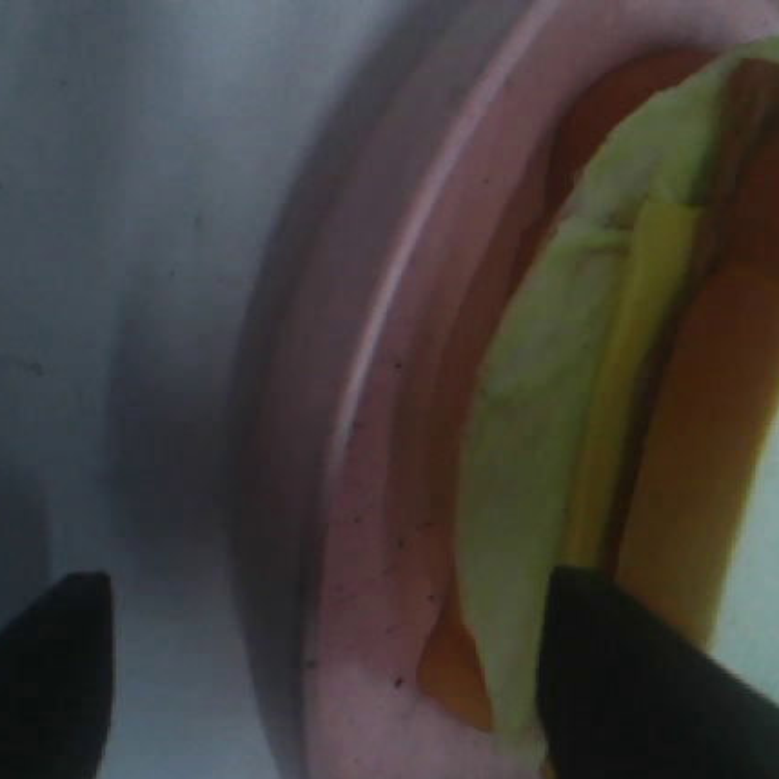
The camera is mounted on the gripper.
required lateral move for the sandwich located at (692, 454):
Right
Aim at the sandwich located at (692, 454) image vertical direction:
Up
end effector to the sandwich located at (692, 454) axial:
33 mm
